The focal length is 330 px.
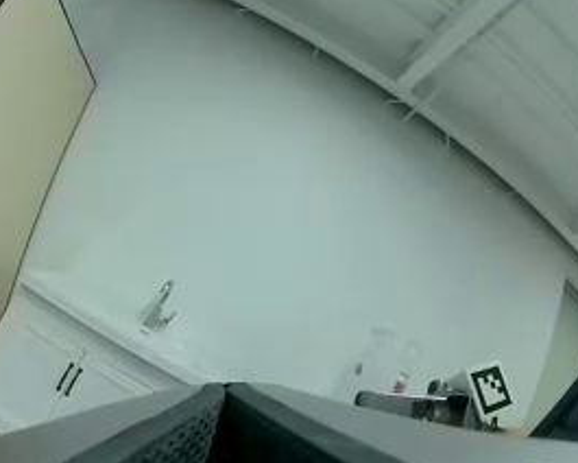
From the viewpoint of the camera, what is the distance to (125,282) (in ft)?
5.162

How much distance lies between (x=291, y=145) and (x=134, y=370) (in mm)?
1500

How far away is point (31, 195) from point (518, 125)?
305.8 cm

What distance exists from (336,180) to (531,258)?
1.867 m

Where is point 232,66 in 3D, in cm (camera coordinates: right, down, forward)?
(-33.5, -105.6, 195.9)

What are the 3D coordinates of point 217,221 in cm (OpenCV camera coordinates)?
(-39.1, -5.4, 177.9)

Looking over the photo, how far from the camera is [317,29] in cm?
196.3

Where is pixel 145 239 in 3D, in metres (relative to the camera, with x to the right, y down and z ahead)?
(-0.758, 0.043, 1.640)

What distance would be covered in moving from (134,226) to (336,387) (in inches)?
57.92

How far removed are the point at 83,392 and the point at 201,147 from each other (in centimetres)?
138.4

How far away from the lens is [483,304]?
7.518 feet

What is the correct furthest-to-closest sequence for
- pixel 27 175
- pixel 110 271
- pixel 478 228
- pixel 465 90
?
pixel 478 228
pixel 465 90
pixel 110 271
pixel 27 175

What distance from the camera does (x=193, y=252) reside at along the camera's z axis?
171.1 cm

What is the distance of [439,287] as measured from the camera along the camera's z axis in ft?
7.152

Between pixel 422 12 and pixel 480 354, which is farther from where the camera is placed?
pixel 480 354

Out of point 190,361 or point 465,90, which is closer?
point 190,361

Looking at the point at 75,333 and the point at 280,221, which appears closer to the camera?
the point at 75,333

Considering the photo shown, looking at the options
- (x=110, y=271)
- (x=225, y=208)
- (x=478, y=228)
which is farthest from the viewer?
(x=478, y=228)

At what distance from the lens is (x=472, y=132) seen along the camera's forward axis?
2224 mm

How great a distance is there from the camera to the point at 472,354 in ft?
7.225

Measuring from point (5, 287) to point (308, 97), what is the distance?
6.910 ft

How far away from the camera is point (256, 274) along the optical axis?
5.917ft

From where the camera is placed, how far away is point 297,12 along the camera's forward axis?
1945 millimetres
